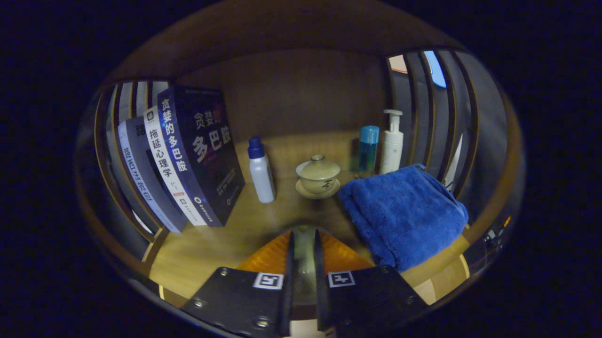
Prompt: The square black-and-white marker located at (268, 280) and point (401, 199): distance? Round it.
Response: 20 cm

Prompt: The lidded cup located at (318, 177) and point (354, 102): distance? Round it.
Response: 23 cm

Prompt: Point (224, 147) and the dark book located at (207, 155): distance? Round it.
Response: 7 cm

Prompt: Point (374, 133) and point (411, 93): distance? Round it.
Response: 14 cm

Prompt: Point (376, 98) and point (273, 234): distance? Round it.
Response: 41 cm

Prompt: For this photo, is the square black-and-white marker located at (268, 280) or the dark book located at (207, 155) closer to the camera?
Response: the square black-and-white marker

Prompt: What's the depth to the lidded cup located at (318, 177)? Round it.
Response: 26 cm

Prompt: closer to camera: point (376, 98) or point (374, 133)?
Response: point (374, 133)

